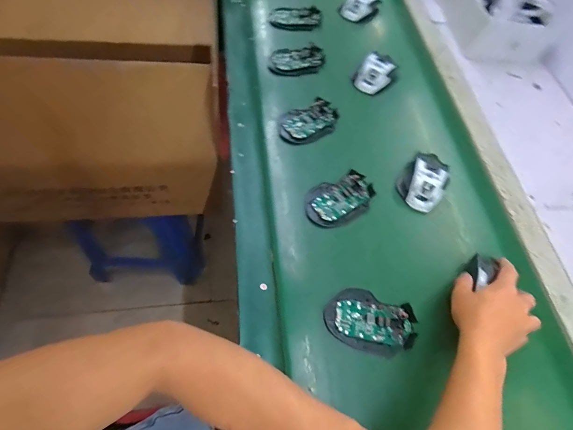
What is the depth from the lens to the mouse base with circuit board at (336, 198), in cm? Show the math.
Opposite edges: (306, 216), (372, 184)
Actual size parallel to the image plane ≈ 11.4 cm
Size in pixels = √((372 - 306)² + (216 - 184)²) = 73 px
Focal length ≈ 330 px
Depth = focal length · actual size / size in pixels = 330 · 11.4 / 73 = 51.5 cm
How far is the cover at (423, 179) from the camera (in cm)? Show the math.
Opposite edges: (443, 162), (406, 204)
Actual size parallel to the image plane ≈ 9.2 cm
Size in pixels = √((443 - 406)² + (204 - 162)²) = 56 px
Depth = focal length · actual size / size in pixels = 330 · 9.2 / 56 = 54.2 cm
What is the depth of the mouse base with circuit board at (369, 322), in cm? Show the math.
Opposite edges: (324, 308), (416, 337)
Actual size parallel to the image plane ≈ 12.6 cm
Size in pixels = √((416 - 324)² + (337 - 308)²) = 96 px
Depth = focal length · actual size / size in pixels = 330 · 12.6 / 96 = 43.3 cm
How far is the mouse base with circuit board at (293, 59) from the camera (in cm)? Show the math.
Opposite edges: (267, 66), (325, 56)
Actual size parallel to the image plane ≈ 11.6 cm
Size in pixels = √((325 - 267)² + (66 - 56)²) = 59 px
Depth = focal length · actual size / size in pixels = 330 · 11.6 / 59 = 64.9 cm
